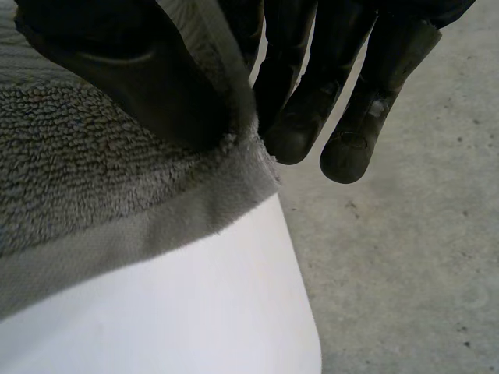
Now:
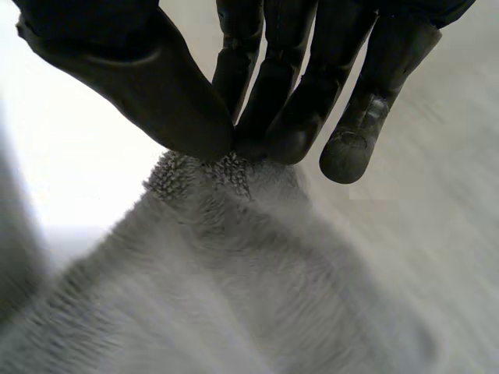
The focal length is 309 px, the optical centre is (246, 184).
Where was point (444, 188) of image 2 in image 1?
out of view
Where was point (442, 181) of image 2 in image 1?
out of view
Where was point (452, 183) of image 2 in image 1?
out of view
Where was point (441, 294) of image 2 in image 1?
[486, 119]
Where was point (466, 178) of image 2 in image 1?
out of view
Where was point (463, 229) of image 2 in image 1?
out of view
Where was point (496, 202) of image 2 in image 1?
out of view
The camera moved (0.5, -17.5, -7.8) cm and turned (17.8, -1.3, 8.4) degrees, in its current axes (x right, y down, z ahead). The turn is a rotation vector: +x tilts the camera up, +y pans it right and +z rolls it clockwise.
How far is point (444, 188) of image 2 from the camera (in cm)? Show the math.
In image 1: out of view, so can't triangulate
Depth ≈ 48.0 cm
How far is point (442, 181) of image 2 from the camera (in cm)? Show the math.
In image 1: out of view, so can't triangulate
Depth ≈ 48.2 cm
